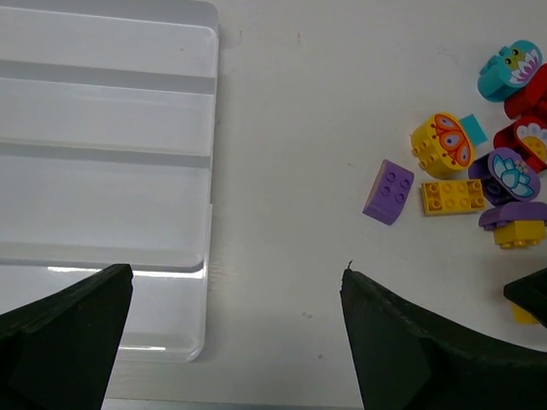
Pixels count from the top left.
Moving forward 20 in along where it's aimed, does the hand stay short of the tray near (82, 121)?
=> nope
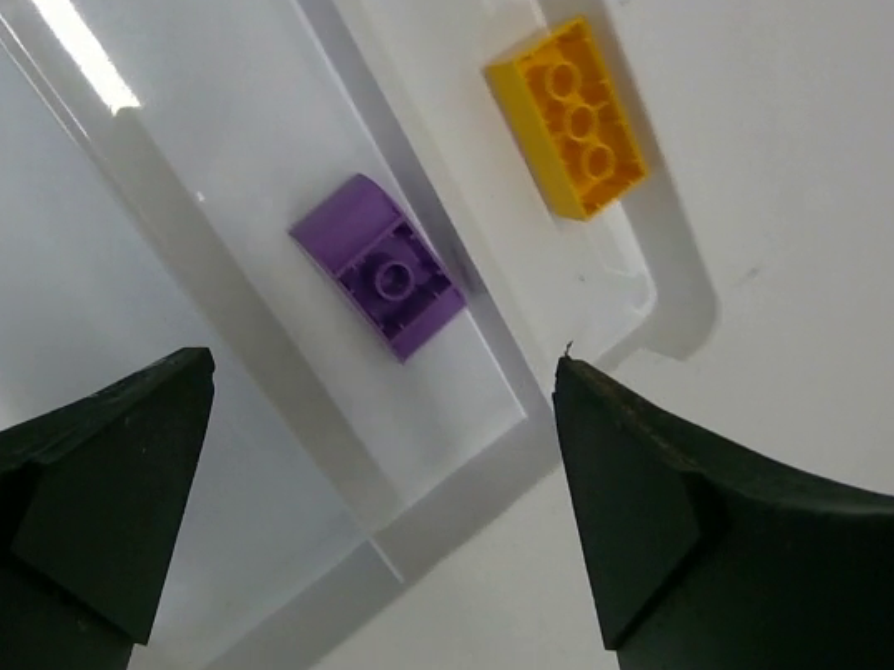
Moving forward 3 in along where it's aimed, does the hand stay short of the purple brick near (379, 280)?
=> nope
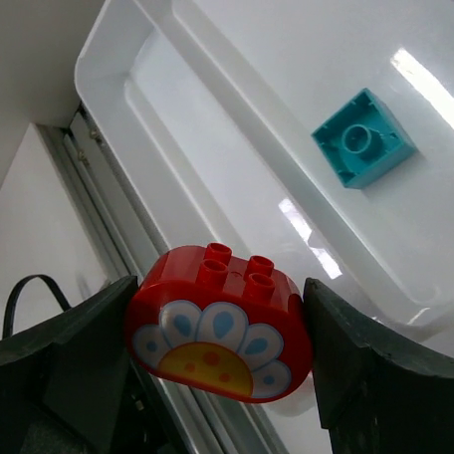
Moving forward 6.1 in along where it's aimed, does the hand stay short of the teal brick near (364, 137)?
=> nope
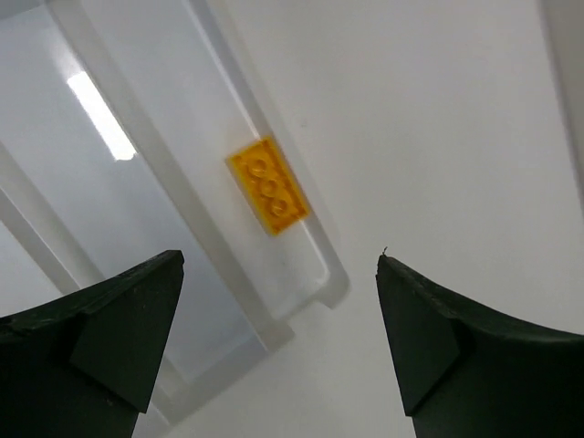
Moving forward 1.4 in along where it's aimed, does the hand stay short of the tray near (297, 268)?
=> yep
